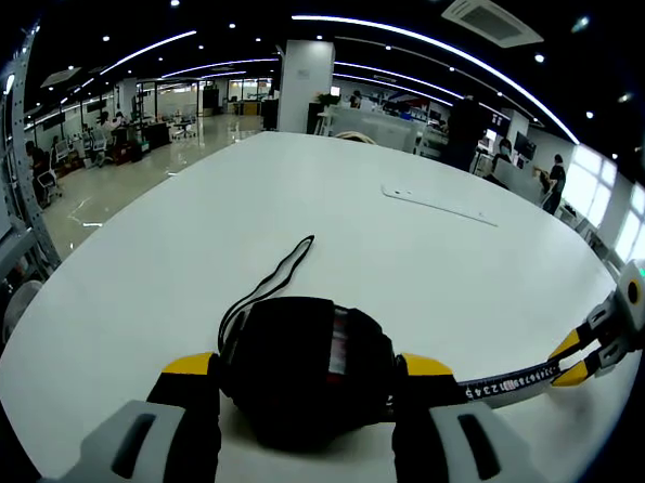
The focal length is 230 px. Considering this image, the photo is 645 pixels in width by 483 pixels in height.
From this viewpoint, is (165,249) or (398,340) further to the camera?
(165,249)

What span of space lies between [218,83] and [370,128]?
5993 mm

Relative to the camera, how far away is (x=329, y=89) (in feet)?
13.929

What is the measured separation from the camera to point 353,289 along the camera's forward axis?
212 millimetres

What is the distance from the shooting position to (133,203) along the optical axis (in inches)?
11.71

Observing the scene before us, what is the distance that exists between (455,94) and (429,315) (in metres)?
6.557

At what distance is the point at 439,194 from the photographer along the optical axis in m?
0.499

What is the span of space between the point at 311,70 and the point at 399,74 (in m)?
2.301

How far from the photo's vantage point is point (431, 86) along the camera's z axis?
4.373m

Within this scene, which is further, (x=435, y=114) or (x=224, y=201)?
(x=435, y=114)

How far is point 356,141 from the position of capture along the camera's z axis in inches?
38.61

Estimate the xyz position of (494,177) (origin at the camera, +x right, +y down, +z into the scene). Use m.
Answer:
(1.300, -0.504, 1.315)

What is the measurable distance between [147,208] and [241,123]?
5.558 metres

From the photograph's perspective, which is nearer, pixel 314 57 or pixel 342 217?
pixel 342 217

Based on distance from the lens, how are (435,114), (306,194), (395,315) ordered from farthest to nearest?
1. (435,114)
2. (306,194)
3. (395,315)

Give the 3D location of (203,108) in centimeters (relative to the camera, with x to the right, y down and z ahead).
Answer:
(-312.6, -358.2, 472.8)

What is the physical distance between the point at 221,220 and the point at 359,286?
19.4 centimetres

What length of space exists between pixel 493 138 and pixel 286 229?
4000 mm

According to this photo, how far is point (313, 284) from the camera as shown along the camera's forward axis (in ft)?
0.692

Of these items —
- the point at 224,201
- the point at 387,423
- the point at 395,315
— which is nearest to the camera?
the point at 387,423

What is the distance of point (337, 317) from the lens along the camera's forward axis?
8.6 cm

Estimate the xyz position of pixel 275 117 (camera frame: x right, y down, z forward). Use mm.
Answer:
(-1054, -2875, 4648)

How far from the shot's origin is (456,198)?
0.504 m
